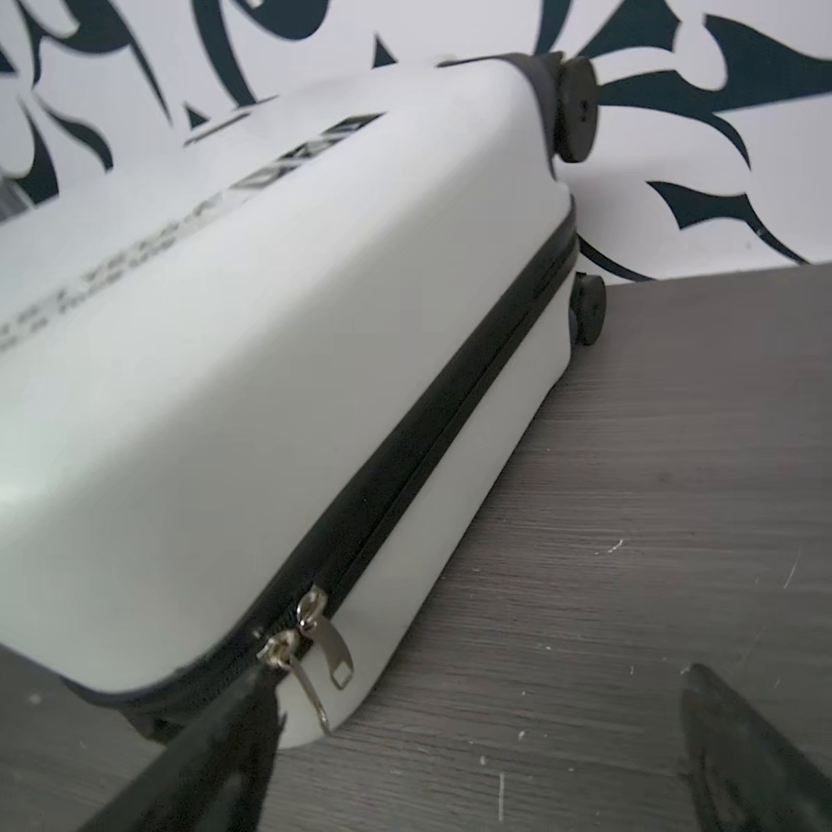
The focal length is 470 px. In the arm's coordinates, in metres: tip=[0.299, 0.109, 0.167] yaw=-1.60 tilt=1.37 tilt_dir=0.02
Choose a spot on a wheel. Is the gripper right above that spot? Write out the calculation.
Wheel: at (577, 84)
Where the gripper would land: below the picture
Error right in the picture ~ 0.078 m
Error up in the picture ~ 0.311 m
Picture right, in the arm's axes = (cos(yaw), sin(yaw)) = (cos(-1.60), sin(-1.60)) = (-0.029, -1.000)
Picture up, in the arm's axes = (-sin(yaw), cos(yaw)) = (1.000, -0.029)
Move = error right * picture right + error up * picture up = 0.078 * (-0.029, -1.000) + 0.311 * (1.000, -0.029) = (0.309, -0.087) m
New position = tip + move = (0.299, 0.109) + (0.309, -0.087) = (0.608, 0.022) m
Length of the move = sqrt(0.309**2 + (-0.087)**2) = 0.321 m
Lined up (within 0.02 m)? 0.321 >= 0.02, so no
